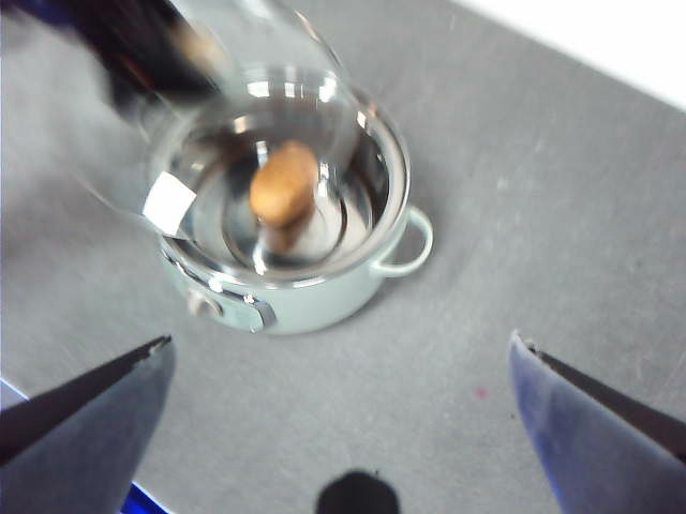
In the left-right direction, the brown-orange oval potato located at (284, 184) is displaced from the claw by 0.063 metres left.
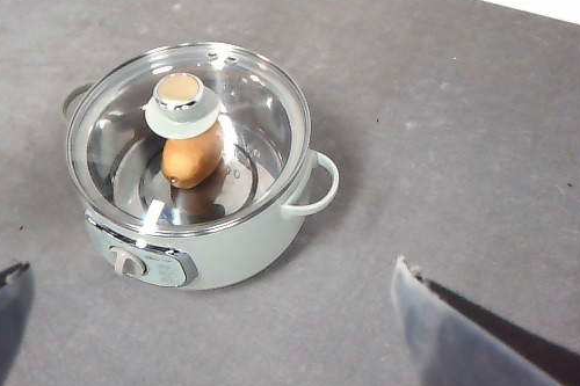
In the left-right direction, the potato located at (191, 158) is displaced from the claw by 0.032 metres left.
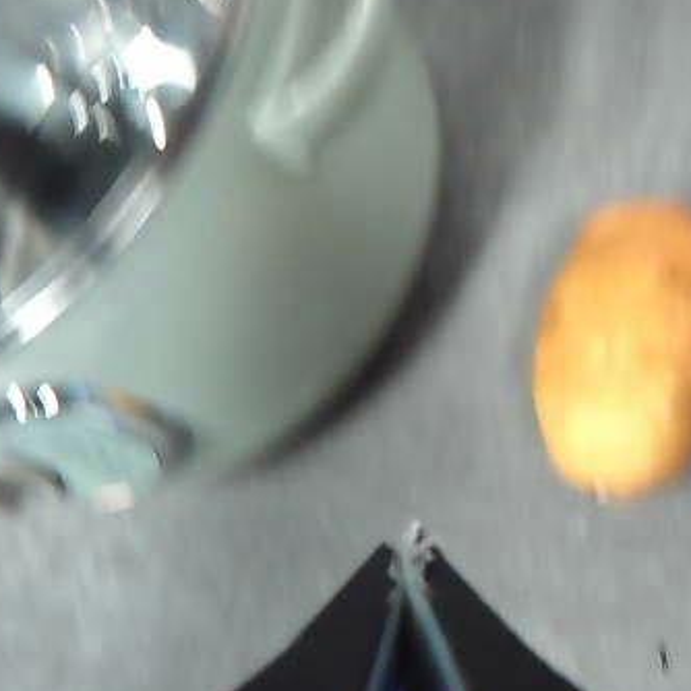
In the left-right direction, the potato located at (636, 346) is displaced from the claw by 0.062 metres right.
